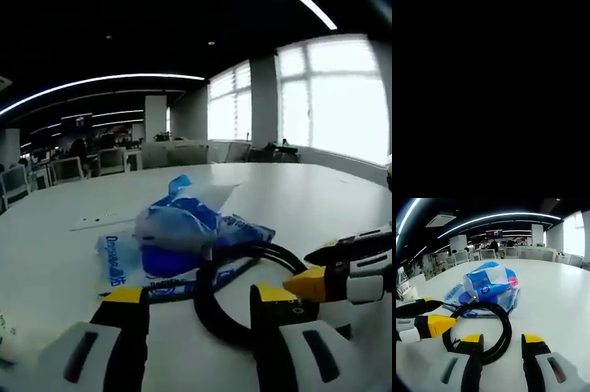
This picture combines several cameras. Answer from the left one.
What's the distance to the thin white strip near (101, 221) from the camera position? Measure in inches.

The estimated depth of the thin white strip near (101, 221) from the camera is 12.2 in.

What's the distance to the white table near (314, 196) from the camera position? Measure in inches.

The estimated depth of the white table near (314, 196) from the camera is 18.0 in.

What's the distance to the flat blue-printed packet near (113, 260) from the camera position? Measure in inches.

The estimated depth of the flat blue-printed packet near (113, 260) from the camera is 6.8 in.

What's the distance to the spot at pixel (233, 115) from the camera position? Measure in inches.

The estimated depth of the spot at pixel (233, 115) from the camera is 140.3 in.

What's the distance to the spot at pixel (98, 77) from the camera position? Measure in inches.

The estimated depth of the spot at pixel (98, 77) from the camera is 115.9 in.

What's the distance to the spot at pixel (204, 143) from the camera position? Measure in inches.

The estimated depth of the spot at pixel (204, 143) from the camera is 43.8 in.

